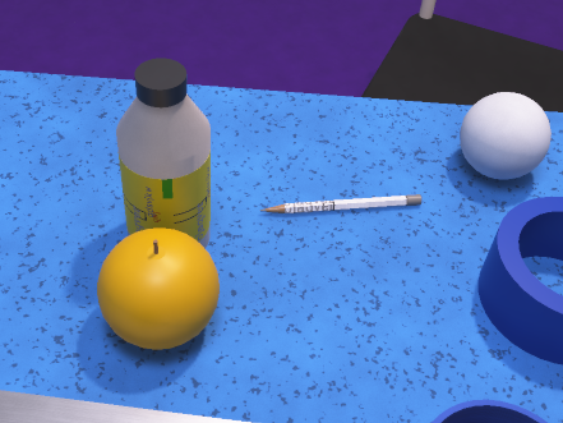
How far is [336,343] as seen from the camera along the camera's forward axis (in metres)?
0.489

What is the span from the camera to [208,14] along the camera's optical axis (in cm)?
236.8

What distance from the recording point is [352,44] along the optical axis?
7.587 ft

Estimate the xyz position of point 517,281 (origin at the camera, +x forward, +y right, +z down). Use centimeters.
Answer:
(47.2, 14.5, 4.3)

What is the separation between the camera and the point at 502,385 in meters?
0.477

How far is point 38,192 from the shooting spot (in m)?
0.558

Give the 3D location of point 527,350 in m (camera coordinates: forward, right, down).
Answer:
(0.493, 0.157, 0.089)

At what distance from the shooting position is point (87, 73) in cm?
212.8

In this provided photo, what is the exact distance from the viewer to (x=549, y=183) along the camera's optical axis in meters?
0.604

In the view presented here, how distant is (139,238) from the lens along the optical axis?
45.0 centimetres

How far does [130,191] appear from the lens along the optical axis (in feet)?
1.565
